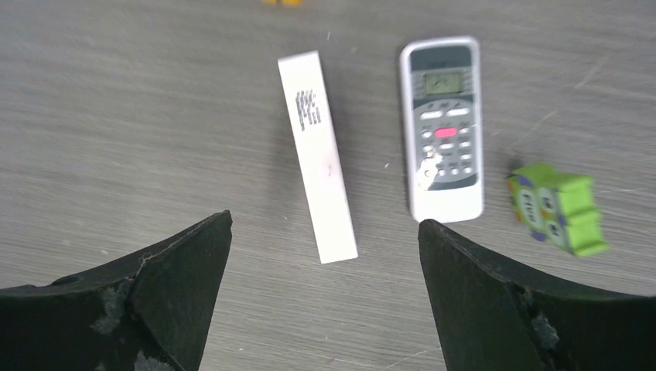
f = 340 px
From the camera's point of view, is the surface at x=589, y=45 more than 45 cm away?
Nope.

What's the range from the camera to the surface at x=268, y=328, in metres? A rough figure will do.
Approx. 0.29 m.

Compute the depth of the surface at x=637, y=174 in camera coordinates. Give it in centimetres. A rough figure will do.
Approx. 26 cm.

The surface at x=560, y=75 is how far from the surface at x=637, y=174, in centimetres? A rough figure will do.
Approx. 10 cm.

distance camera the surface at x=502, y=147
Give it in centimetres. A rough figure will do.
Approx. 26 cm.

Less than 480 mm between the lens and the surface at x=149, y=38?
Yep.

